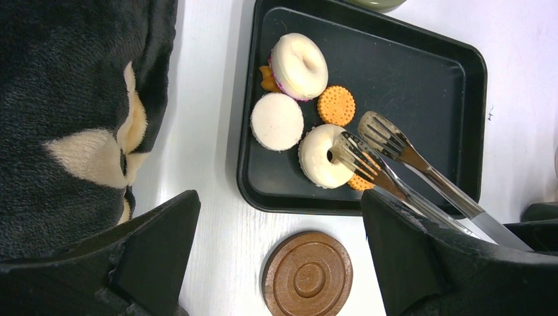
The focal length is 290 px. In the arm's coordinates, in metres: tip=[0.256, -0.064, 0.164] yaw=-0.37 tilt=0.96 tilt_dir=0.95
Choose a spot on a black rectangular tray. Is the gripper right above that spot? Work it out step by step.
Black rectangular tray: at (411, 74)
Going straight down, the gripper lands at: (230, 182)
Offset right in the picture ≈ 0.244 m
Offset up in the picture ≈ 0.141 m
Picture right, in the arm's axes = (cos(yaw), sin(yaw)) = (cos(-0.37), sin(-0.37)) = (0.932, -0.362)
Picture up, in the arm's axes = (-sin(yaw), cos(yaw)) = (0.362, 0.932)
Move = offset right * picture right + offset up * picture up = 0.244 * (0.932, -0.362) + 0.141 * (0.362, 0.932) = (0.278, 0.043) m
Goal = tip + move = (0.256, -0.064) + (0.278, 0.043) = (0.534, -0.021) m
Distance to move = sqrt(0.278^2 + 0.043^2) = 0.281 m
Lined up (within 0.02 m)? 0.281 >= 0.02, so no
